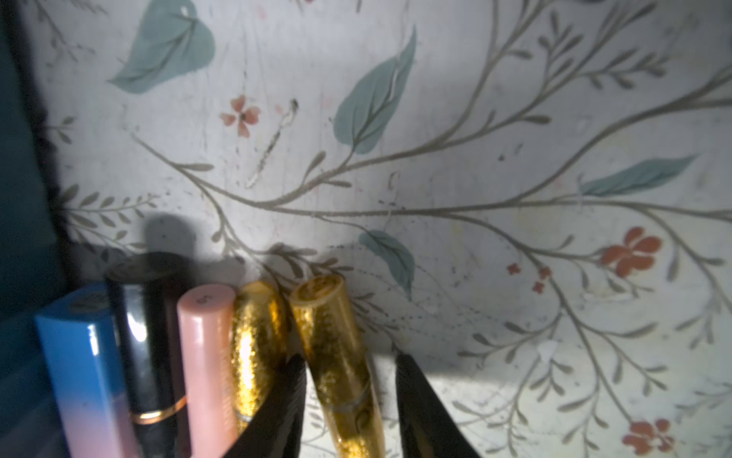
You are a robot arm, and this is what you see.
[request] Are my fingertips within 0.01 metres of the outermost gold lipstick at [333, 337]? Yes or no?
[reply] no
